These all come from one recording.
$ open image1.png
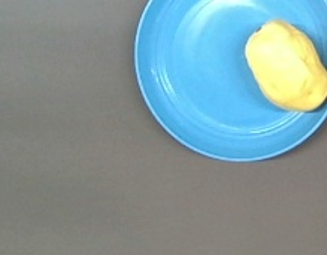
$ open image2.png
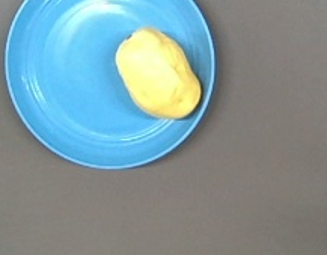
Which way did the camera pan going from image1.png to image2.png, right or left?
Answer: right
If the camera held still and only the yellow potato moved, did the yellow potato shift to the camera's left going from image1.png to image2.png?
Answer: yes
